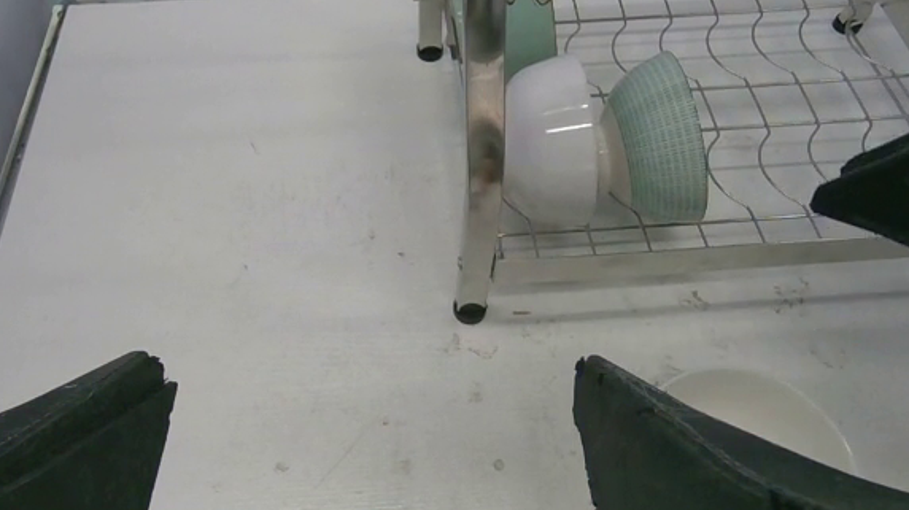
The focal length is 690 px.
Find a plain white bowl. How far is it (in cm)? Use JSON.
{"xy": [738, 397], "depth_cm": 42.8}
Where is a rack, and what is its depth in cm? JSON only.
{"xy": [812, 89], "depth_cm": 58.2}
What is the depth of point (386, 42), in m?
0.62
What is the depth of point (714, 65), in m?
0.60
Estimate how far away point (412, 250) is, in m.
0.51
